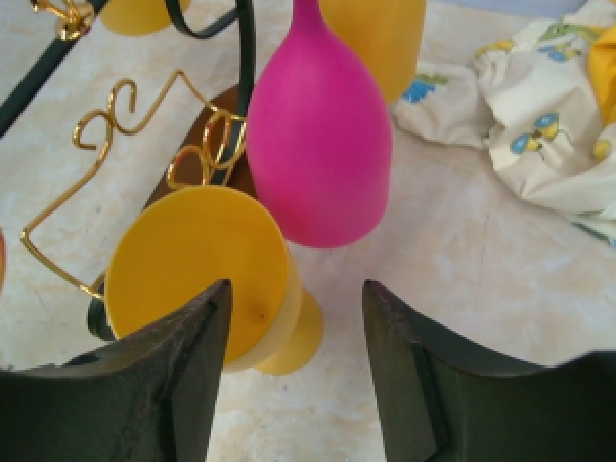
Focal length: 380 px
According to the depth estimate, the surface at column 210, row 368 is 0.11 meters from the camera.
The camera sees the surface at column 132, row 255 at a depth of 0.18 meters.
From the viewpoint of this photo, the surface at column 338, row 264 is 0.32 meters away.
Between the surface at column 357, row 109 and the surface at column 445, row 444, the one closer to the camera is the surface at column 445, row 444.
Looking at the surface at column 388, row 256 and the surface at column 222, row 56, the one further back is the surface at column 222, row 56.
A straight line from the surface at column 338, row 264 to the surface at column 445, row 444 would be 0.26 meters long.
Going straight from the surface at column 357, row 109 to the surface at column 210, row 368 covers 0.12 meters.
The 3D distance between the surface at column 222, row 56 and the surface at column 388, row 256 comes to 0.30 meters.
